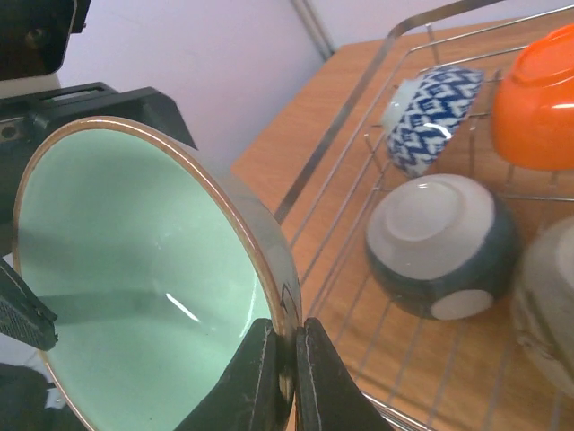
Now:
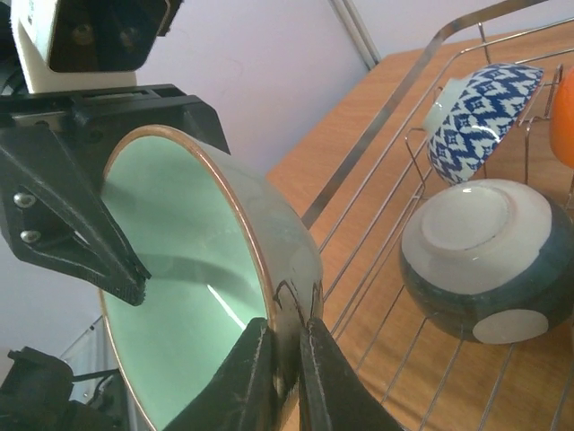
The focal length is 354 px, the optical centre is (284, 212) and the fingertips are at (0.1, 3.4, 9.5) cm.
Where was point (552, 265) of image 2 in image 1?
[494, 250]
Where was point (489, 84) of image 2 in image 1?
[438, 87]
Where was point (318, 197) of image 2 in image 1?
[289, 192]
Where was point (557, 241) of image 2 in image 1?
[498, 229]
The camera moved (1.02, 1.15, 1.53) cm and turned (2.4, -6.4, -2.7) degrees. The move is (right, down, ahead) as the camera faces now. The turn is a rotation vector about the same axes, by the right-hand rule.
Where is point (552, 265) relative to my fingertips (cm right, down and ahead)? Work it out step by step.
In image 1: (494, 250)
Lens distortion: small
Corrected for the turn = (494, 250) rotated by (-2.4, 6.4, 2.7) degrees = (550, 280)
Parallax in y = 280 - 265 = 15 px
Pixels from centre = 280 - 212 = 68 px
Depth = (focal length × move down - pixels from centre × move ahead) / parallax = (354 × 1.15 - 68 × 1.53) / 15 = (407.1 - 104.04) / 15 = 303.06 / 15 = 20.2 cm
Right of the camera ≈ 15.5 cm
Down from the camera ≈ 3.0 cm
Offset = (right, down, depth) - fingertips = (15.5, 3.0, 20.2) - (0.1, 3.4, 9.5) = (15.4, -0.4, 10.7) cm
Between the fingers? no
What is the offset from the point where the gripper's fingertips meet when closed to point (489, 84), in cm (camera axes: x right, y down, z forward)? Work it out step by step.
In image 1: (438, 87)
Lens distortion: small
Corrected for the turn = (438, 87) rotated by (-2.4, 6.4, 2.7) degrees = (491, 105)
Parallax in y = 105 - 84 = 21 px
Pixels from centre = 105 - 212 = -107 px
Depth = (focal length × move down - pixels from centre × move ahead) / parallax = (354 × 1.15 - (-107) × 1.53) / 21 = (407.1 - (-163.71)) / 21 = 570.81 / 21 = 27.2 cm
Right of the camera ≈ 16.0 cm
Down from the camera ≈ -10.0 cm
Offset = (right, down, depth) - fingertips = (16.0, -10.0, 27.2) - (0.1, 3.4, 9.5) = (15.9, -13.4, 17.7) cm
Between the fingers? no
